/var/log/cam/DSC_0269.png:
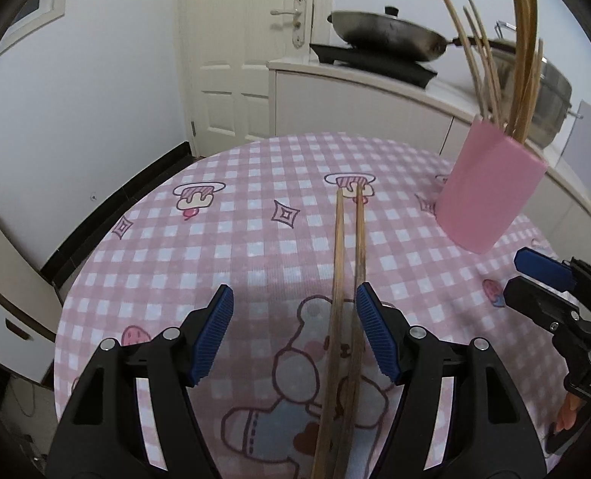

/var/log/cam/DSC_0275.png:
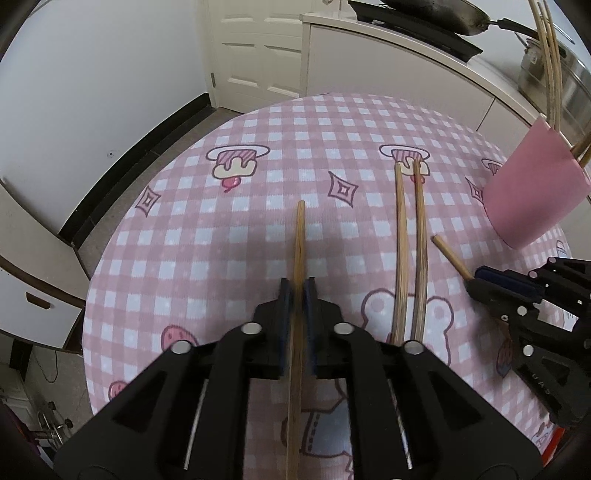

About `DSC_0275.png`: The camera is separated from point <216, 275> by 12.8 cm.
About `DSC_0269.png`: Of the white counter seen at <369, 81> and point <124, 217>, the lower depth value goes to point <124, 217>.
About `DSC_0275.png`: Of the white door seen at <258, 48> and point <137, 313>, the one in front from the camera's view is point <137, 313>.
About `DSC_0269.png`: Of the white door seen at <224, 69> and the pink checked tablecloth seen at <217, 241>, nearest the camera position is the pink checked tablecloth.
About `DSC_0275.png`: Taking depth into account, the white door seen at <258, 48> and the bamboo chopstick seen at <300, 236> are 119.3 cm apart.
